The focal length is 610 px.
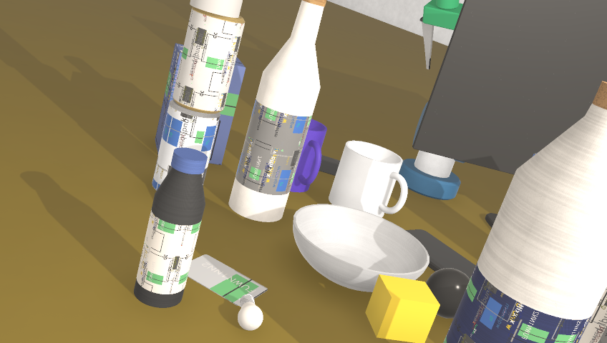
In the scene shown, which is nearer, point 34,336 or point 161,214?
point 34,336

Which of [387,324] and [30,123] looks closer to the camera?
[387,324]

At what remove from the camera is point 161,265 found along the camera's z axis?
1.819 ft

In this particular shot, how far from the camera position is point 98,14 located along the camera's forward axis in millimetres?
1876

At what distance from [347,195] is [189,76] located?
30.6cm

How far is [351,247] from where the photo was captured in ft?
2.592

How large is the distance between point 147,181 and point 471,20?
0.510 meters

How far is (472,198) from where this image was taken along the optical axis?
46.25 inches

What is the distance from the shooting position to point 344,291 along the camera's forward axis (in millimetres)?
697

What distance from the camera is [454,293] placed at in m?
0.674

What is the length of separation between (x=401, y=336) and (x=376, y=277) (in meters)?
0.066

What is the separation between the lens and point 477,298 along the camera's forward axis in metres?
0.455

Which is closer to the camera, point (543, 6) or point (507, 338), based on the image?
point (507, 338)

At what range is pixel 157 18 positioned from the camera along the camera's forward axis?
2.113m

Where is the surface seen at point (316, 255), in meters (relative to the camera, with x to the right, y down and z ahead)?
(0.014, 0.091, 0.667)

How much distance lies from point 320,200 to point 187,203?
422mm

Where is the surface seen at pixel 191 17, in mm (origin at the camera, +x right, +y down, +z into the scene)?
(-134, -185, 736)

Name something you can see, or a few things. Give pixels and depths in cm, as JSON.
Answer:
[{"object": "ball", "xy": [448, 289], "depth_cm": 67.6}, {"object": "block", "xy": [401, 309], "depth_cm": 61.8}, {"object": "card", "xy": [223, 279], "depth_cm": 64.6}, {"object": "bulb", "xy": [249, 314], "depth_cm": 56.5}]
